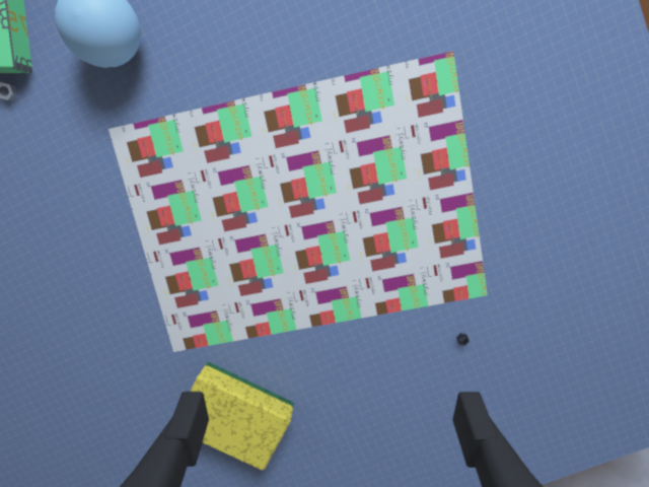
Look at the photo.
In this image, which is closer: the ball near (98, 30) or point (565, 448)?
the ball near (98, 30)
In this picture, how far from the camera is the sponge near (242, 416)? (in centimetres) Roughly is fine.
roughly 37 cm
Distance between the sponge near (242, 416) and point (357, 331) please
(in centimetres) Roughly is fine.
roughly 13 cm
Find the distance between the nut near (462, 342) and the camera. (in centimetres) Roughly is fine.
roughly 37 cm
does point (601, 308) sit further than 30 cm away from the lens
yep
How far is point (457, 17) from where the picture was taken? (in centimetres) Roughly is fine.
roughly 32 cm
